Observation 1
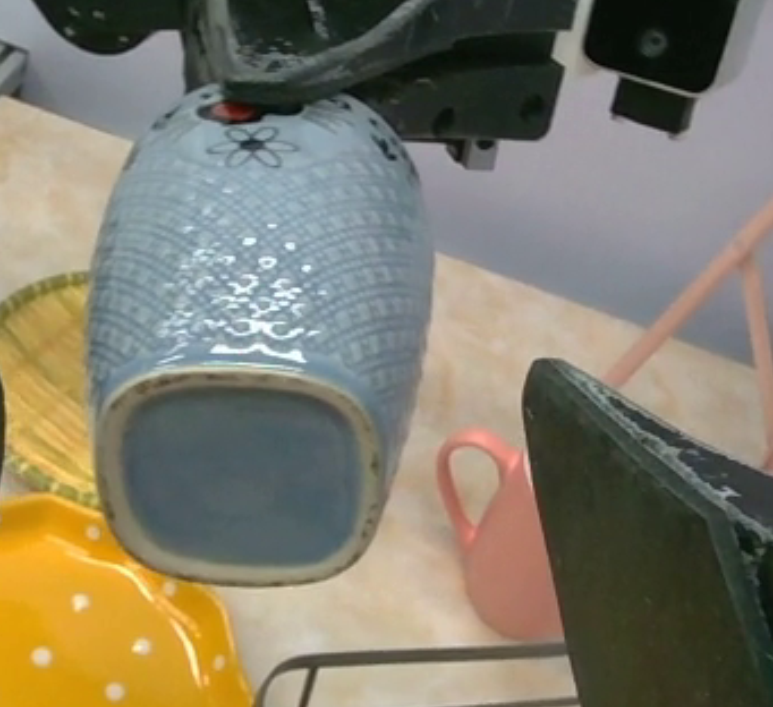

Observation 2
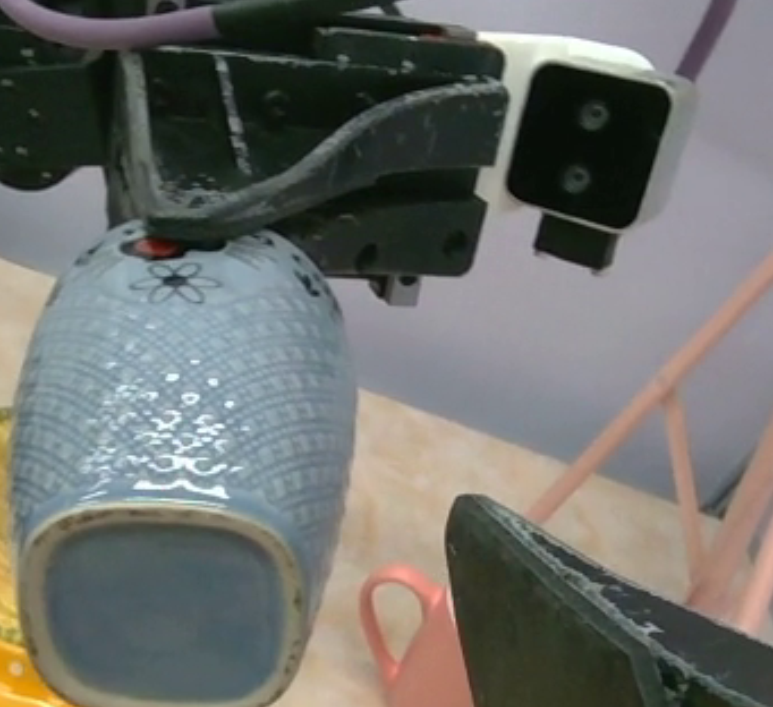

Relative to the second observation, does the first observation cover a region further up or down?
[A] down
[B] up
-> A
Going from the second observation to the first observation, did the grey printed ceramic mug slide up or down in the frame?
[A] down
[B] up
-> B
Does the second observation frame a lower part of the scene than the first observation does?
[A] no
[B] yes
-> A
